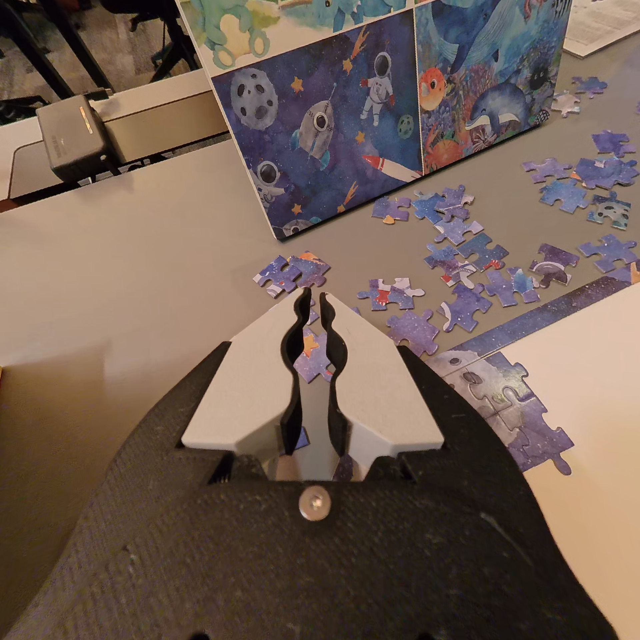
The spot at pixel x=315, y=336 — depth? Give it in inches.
7.7

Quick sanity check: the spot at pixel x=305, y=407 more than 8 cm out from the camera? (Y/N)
Y

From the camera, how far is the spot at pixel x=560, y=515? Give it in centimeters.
14.2

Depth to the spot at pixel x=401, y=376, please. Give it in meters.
0.083

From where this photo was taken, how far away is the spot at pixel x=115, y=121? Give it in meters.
0.335

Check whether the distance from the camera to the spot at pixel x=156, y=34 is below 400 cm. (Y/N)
Y

